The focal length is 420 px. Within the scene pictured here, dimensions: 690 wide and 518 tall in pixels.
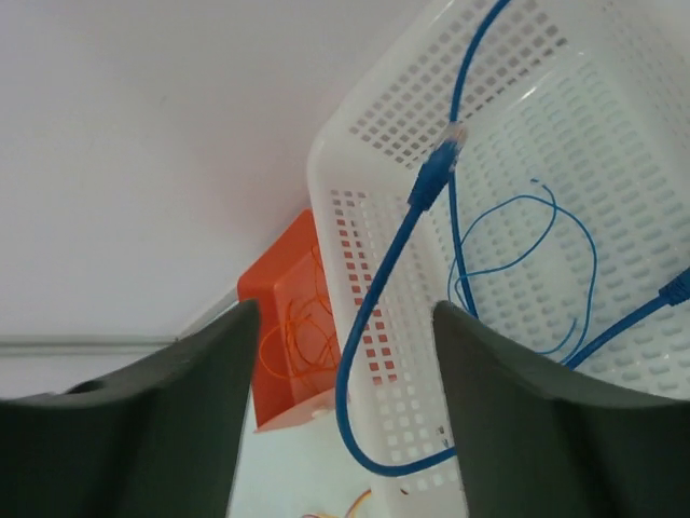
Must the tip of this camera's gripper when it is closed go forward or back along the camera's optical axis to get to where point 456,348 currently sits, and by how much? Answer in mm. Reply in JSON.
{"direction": "back", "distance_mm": 31}

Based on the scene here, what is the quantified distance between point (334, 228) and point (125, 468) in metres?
0.305

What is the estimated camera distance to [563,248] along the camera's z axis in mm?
301

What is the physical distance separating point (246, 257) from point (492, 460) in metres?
0.557

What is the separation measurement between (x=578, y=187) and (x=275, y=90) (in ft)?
0.821

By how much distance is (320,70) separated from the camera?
34.7 centimetres

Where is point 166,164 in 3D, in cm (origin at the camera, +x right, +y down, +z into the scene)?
(-17.9, -9.5, 40.8)

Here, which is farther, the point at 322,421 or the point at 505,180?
the point at 322,421

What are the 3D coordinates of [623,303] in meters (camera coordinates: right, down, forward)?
(0.176, 0.027, 0.268)

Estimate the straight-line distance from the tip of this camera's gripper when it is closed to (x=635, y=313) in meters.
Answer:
0.210

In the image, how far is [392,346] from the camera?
328 millimetres

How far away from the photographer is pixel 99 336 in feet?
2.587

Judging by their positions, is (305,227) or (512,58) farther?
(305,227)

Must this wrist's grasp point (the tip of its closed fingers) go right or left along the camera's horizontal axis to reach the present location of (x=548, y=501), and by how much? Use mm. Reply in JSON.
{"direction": "right", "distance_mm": 34}

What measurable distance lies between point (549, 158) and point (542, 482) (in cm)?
29.8

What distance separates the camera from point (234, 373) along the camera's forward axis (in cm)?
11.6

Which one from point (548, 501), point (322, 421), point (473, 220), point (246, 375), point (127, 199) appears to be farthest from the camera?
point (322, 421)

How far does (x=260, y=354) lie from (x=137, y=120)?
302mm

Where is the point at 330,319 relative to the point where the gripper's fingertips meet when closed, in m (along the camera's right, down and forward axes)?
(-0.022, 0.052, 0.347)

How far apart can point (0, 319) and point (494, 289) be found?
726mm

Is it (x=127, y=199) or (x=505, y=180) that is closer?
(x=505, y=180)

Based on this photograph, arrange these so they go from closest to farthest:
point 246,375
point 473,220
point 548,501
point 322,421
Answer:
point 548,501 < point 246,375 < point 473,220 < point 322,421

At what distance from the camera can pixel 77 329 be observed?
738 mm

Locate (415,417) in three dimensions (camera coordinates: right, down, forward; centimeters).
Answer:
(4.8, 11.4, 30.8)

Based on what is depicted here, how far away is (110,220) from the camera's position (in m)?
0.471

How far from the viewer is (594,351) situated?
0.900ft

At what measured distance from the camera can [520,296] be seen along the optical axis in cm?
32.1
